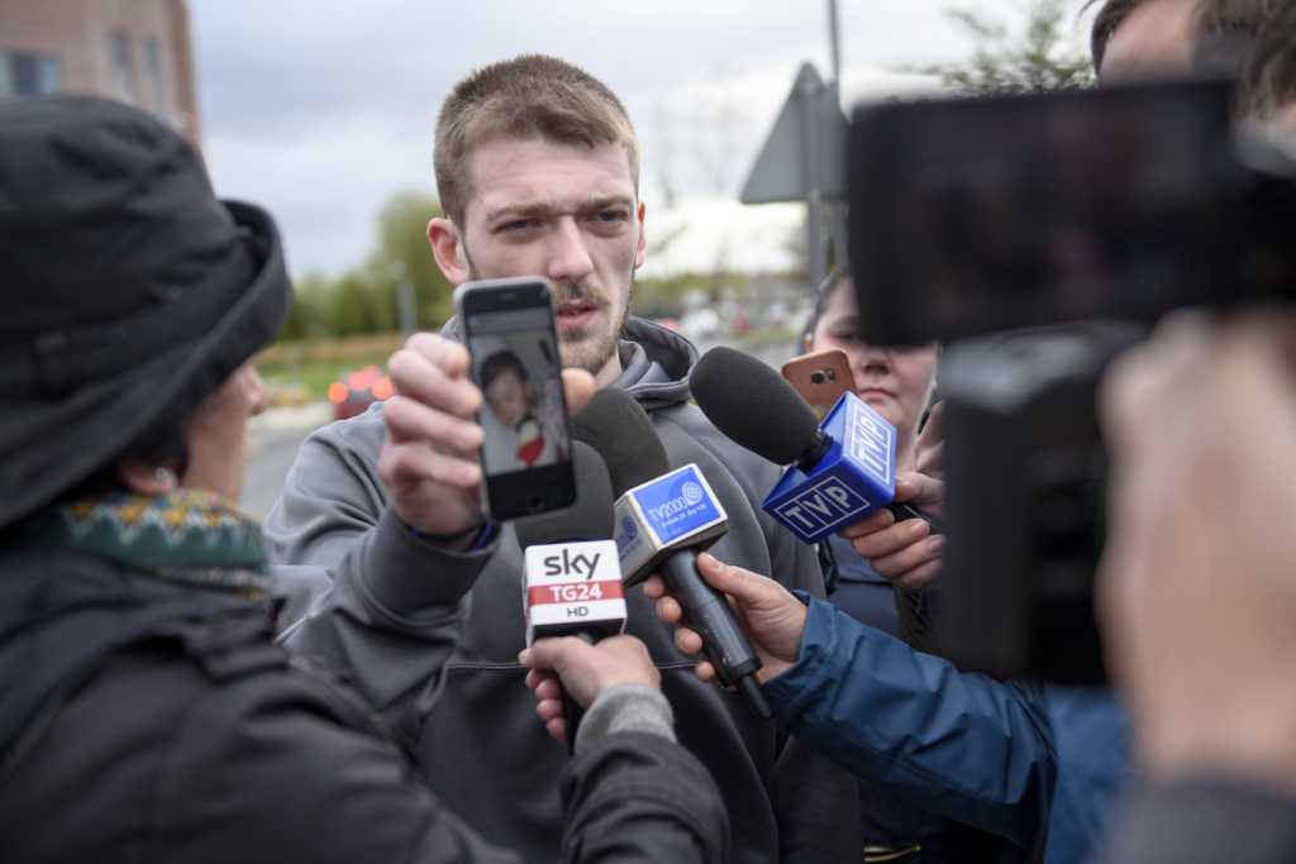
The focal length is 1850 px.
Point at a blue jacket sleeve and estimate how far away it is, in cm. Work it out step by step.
Position in the image: (920, 726)
Edge pixels: (799, 659), (1049, 797)
Size in pixels = sqrt((1049 - 799)^2 + (797 - 659)^2) = 286 px
Actual size: about 17.7 cm
Distance from the camera = focal length * actual size / size in pixels = 1850 * 17.7 / 286 = 114.5 cm
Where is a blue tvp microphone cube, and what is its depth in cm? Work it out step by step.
Position in the image: (839, 475)
Edge pixels: (794, 533), (884, 418)
Size in pixels = sqrt((884 - 794)^2 + (533 - 418)^2) = 146 px
Actual size: about 9.5 cm
Distance from the camera = focal length * actual size / size in pixels = 1850 * 9.5 / 146 = 120.4 cm
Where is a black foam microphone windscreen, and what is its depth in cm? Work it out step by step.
Position in the image: (753, 406)
Edge pixels: (697, 362), (809, 448)
Size in pixels = sqrt((809 - 697)^2 + (448 - 362)^2) = 141 px
Actual size: about 9.2 cm
Distance from the camera = focal length * actual size / size in pixels = 1850 * 9.2 / 141 = 120.7 cm
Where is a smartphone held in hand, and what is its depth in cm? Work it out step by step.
Position in the image: (518, 394)
Edge pixels: (501, 280), (533, 514)
Size in pixels = sqrt((533 - 501)^2 + (514 - 280)^2) = 236 px
Actual size: about 13.0 cm
Distance from the camera = focal length * actual size / size in pixels = 1850 * 13.0 / 236 = 101.9 cm
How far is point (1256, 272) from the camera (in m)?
0.706
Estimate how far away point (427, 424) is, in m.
0.987
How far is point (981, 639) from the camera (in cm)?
75.0
